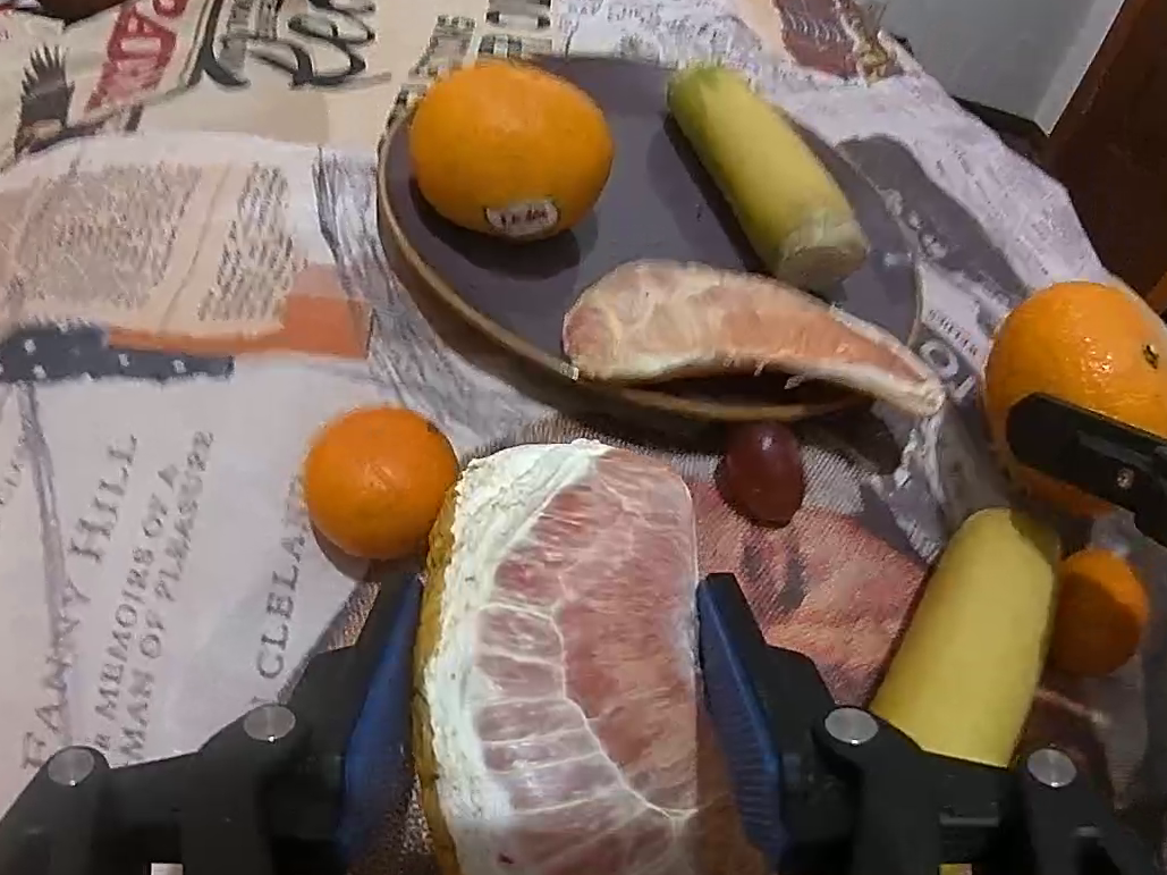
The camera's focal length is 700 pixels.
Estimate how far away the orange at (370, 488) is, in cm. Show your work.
Actual size ≈ 3.2 cm
Opposite edges: (341, 548), (408, 411)
Size in the image = √((408 - 341)² + (548 - 411)²) = 153 px
Depth = focal length × actual size / size in the image = 700 × 3.2 / 153 = 14.6 cm
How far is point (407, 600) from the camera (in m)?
0.110
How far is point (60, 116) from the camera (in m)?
0.234
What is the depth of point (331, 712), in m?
0.081
